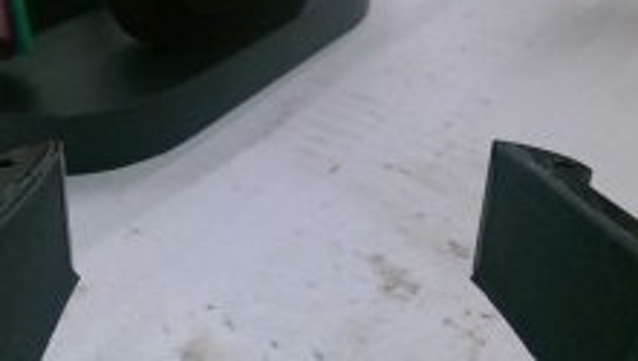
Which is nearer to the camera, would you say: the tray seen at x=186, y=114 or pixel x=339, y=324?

pixel x=339, y=324

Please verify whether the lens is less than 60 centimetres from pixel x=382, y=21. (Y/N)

Y

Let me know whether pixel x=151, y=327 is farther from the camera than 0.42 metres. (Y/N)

N

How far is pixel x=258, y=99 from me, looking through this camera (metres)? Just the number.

0.310

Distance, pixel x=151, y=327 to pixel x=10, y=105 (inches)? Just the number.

6.0

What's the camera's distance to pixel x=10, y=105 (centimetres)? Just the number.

28.3

